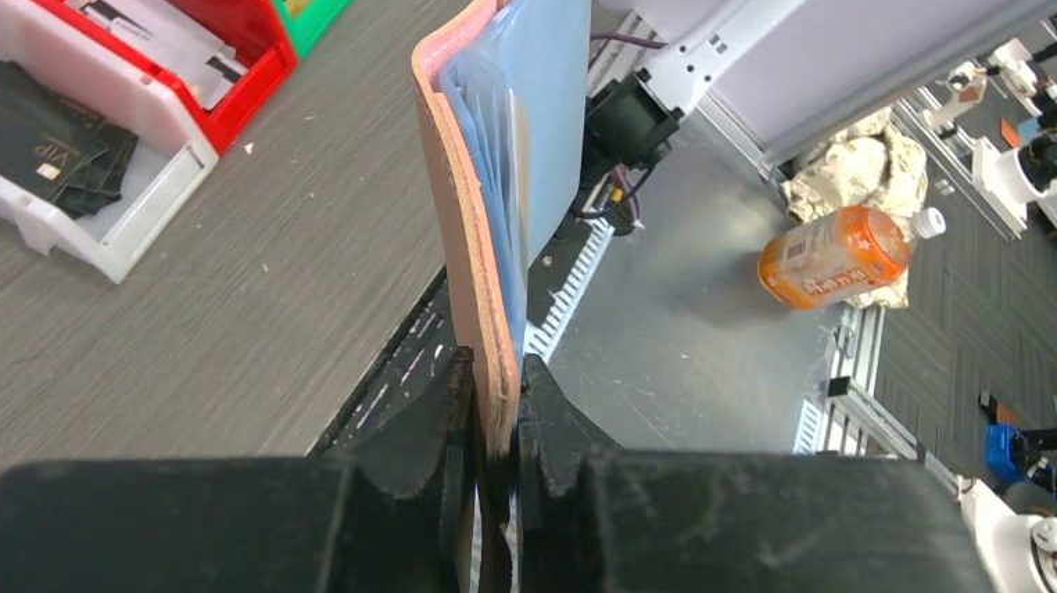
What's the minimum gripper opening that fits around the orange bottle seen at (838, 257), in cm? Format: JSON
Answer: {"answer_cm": 10.1}
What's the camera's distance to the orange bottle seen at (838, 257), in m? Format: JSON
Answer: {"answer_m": 0.685}
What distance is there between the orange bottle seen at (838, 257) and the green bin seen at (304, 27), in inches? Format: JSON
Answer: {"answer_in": 24.1}
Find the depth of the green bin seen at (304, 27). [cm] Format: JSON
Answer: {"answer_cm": 51.2}
